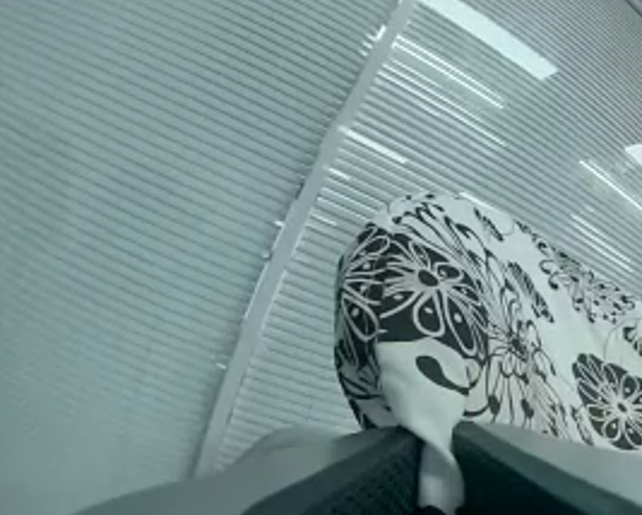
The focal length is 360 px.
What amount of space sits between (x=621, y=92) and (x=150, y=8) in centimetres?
73.3

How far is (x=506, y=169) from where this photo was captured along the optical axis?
0.474 meters

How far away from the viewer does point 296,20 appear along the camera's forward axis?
0.431 meters

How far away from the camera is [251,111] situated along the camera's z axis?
45.1 centimetres

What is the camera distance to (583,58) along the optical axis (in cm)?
42.2

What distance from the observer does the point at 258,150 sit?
18.09 inches

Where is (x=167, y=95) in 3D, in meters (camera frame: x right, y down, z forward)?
(-0.206, -0.205, 0.454)

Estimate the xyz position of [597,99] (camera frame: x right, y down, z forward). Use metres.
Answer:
(0.421, -0.256, 0.431)

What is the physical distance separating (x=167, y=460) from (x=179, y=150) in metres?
0.455

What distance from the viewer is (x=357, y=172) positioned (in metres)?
0.468

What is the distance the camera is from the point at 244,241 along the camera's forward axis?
0.484 metres

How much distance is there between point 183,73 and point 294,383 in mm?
428

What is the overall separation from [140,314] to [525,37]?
0.676 m

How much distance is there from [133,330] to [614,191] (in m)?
0.771

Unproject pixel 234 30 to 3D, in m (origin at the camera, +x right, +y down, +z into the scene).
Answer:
(-0.124, -0.289, 0.436)

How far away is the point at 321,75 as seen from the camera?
44.0 cm

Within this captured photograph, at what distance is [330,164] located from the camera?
1.523 feet

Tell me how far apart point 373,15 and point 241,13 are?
0.173 meters
